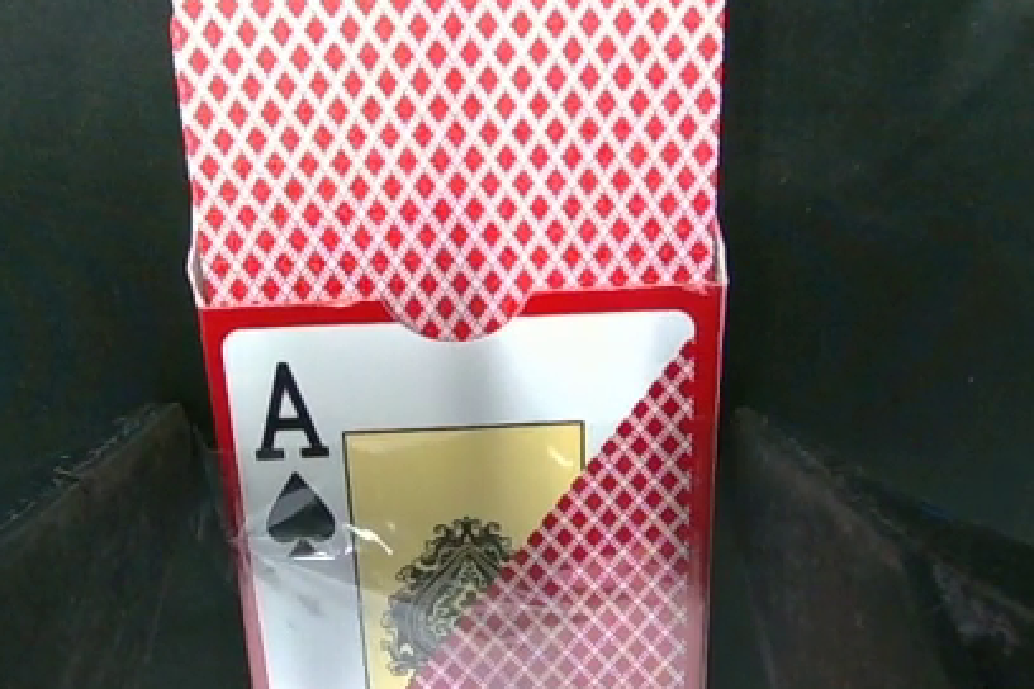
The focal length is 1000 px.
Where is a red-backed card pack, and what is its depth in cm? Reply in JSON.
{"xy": [449, 117], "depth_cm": 11.6}
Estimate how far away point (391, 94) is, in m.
0.12
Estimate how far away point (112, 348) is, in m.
0.15
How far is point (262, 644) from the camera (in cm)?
13.8
